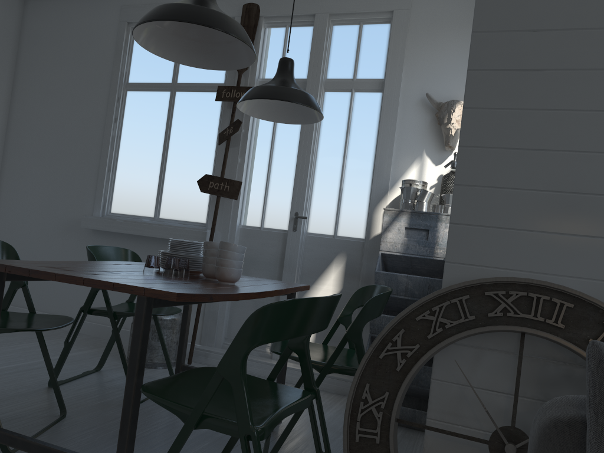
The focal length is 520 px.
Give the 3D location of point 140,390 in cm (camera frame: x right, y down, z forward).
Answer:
(-61, 59, 198)

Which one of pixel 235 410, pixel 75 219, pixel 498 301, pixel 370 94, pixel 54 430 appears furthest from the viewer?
pixel 75 219

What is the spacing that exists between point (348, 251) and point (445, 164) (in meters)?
1.09

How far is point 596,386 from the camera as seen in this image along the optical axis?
1.31 metres

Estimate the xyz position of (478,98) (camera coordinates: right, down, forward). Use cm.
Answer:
(67, -52, 198)

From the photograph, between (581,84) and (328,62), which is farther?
(328,62)

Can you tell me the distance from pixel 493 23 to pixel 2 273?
7.40 ft

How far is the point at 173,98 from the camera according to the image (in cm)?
535

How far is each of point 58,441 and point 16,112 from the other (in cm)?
459

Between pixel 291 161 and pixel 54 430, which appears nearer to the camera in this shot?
pixel 54 430

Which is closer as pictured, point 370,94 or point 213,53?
point 213,53

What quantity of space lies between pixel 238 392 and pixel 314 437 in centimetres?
68

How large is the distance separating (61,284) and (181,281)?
3.70 m

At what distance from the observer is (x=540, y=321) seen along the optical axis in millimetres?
1787

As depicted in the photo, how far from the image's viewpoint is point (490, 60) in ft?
6.50

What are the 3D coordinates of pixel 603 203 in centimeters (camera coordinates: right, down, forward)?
(105, -11, 182)

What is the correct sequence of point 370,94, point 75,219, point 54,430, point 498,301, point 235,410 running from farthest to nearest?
point 75,219 → point 370,94 → point 54,430 → point 498,301 → point 235,410

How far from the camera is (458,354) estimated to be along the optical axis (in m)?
1.94

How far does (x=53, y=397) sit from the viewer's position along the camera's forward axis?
3.36 m

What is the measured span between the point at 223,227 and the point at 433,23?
8.50 feet

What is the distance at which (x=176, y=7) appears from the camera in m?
2.51

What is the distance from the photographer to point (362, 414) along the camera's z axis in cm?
191

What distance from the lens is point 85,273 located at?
2.26 m
